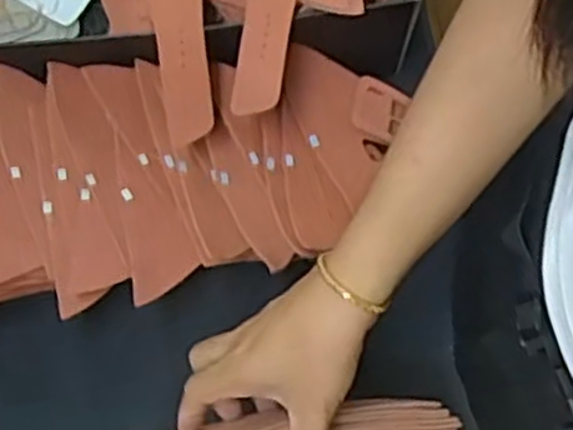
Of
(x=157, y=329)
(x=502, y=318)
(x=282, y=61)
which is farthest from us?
(x=157, y=329)

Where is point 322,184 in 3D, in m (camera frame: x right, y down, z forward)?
(0.025, -0.021, 0.590)

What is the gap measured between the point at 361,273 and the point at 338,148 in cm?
18.9

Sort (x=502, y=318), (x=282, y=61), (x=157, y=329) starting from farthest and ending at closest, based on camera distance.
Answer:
(x=157, y=329) > (x=282, y=61) > (x=502, y=318)

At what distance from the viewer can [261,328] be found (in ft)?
1.529

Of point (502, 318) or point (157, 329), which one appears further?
point (157, 329)

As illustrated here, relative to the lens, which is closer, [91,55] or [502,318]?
[502,318]

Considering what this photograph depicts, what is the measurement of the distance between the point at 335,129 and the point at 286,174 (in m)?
0.051

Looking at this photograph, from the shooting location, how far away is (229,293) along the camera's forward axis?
2.040ft

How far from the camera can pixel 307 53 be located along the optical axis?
1.947ft

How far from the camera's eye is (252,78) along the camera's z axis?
0.532 m

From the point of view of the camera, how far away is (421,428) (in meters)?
0.528

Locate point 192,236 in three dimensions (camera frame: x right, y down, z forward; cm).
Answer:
(-6.1, 1.4, 55.8)

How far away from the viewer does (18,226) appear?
22.33 inches

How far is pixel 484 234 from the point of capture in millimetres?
458

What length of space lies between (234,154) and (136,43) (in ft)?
0.326

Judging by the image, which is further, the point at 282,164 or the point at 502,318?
the point at 282,164

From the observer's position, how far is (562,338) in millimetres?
395

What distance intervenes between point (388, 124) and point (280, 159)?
0.310 feet

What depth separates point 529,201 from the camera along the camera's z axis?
1.362ft

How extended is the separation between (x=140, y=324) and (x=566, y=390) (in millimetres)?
326

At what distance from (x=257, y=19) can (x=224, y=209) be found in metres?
0.124

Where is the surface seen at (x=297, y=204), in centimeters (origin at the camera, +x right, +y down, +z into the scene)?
(0.8, -0.7, 58.0)
